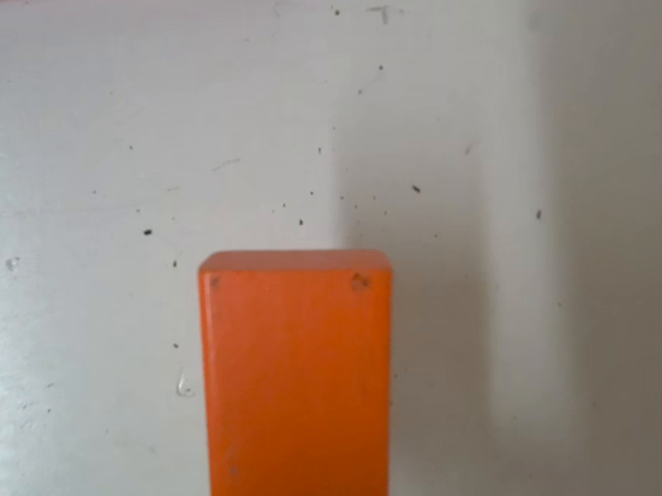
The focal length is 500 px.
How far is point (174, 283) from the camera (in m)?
0.133
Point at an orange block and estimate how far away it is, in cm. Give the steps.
Location: (292, 308)
Edge pixels: (208, 439), (387, 439)
Span in the image = 387 - 208 = 179 px
True span: about 2.9 cm
Depth = focal length * true span / span in the image = 500 * 2.9 / 179 = 8.1 cm
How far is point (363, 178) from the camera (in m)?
0.137
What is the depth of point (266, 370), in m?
0.080
